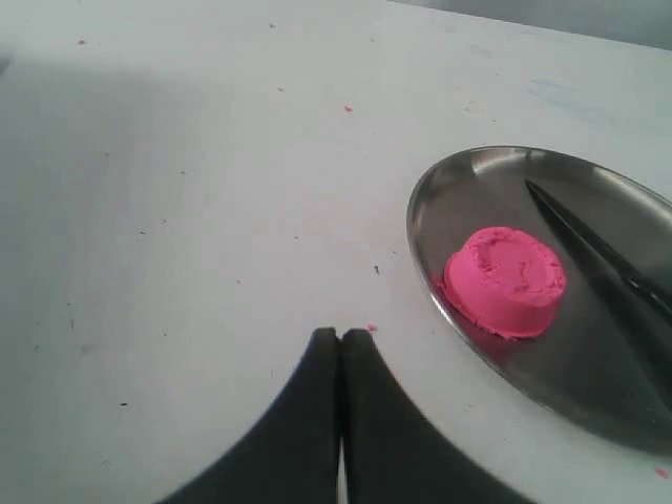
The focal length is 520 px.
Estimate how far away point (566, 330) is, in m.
0.323
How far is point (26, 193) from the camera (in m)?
0.313
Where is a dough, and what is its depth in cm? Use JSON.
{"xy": [505, 282], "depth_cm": 30.1}
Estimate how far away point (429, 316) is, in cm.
30.8
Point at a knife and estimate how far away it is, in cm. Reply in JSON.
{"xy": [599, 252], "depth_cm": 38.5}
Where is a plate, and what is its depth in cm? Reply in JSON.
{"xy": [431, 200], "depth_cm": 38.4}
